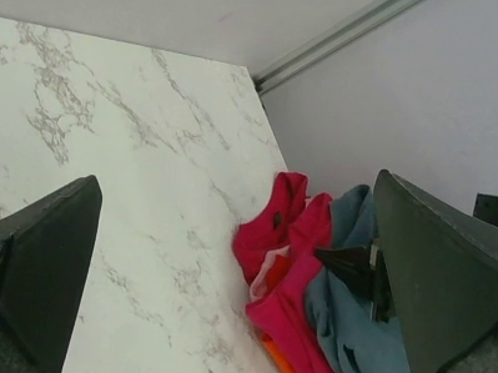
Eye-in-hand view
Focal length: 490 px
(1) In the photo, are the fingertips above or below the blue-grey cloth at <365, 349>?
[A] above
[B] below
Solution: A
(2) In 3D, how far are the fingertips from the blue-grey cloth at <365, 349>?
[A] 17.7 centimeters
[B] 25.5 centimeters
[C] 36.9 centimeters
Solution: C
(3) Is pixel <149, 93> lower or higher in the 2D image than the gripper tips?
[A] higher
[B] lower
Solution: A
